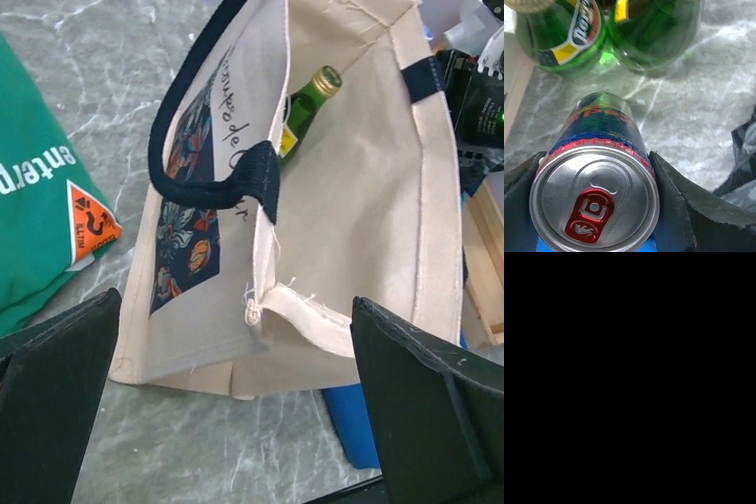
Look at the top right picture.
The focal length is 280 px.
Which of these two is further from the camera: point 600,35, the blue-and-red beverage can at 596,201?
point 600,35
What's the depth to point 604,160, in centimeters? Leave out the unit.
10.6
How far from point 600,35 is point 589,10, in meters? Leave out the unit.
0.030
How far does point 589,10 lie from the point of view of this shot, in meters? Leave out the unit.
0.165
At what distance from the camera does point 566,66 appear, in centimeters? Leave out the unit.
19.5
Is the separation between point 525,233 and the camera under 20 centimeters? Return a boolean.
true
